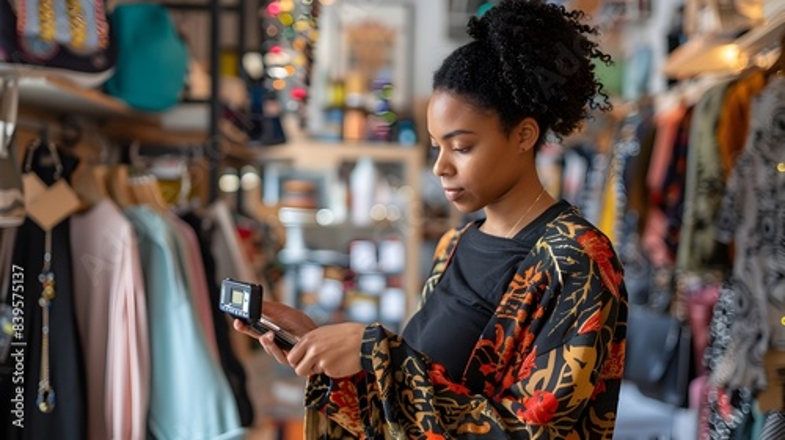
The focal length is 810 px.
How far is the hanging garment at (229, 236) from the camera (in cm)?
187.5
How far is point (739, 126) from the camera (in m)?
1.934
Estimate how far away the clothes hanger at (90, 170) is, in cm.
146.2
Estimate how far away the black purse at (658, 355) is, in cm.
245.3
